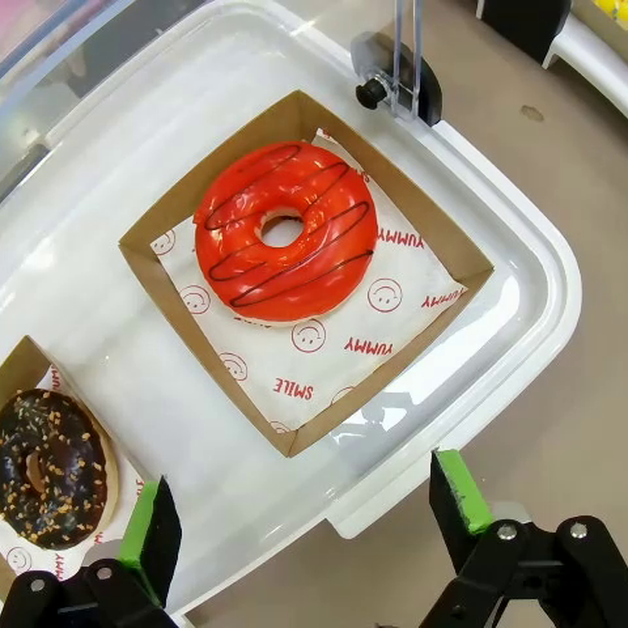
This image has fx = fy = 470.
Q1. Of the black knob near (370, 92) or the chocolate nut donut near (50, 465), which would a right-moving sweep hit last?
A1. The black knob.

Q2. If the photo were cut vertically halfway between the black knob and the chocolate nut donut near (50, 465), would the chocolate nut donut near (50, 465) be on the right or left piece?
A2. Left.

